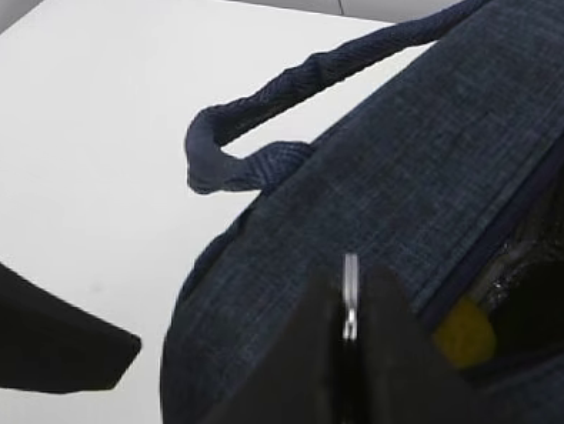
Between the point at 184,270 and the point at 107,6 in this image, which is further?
the point at 107,6

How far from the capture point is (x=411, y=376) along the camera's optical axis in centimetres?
8.4

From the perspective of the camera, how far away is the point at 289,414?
0.078 m

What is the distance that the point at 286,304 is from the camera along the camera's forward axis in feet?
0.621

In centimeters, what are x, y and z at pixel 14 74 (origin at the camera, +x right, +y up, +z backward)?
(-25.2, 13.1, -69.3)

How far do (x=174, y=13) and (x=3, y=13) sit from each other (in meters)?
0.225

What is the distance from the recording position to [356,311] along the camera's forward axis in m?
0.103

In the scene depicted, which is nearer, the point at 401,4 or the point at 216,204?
the point at 216,204

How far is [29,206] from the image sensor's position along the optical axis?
554 mm

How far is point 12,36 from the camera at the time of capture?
74.8cm

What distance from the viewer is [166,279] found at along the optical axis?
45.9 centimetres

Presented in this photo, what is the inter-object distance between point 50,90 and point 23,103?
0.026 meters

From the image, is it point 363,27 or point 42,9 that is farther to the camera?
point 42,9

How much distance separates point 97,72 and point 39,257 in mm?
210

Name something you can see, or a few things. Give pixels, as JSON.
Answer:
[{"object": "lemon", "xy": [466, 333]}]

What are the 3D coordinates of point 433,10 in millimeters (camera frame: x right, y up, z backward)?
(130, 174, -588)

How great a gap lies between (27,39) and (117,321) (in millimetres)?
404

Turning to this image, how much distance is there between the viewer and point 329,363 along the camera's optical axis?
8.9cm
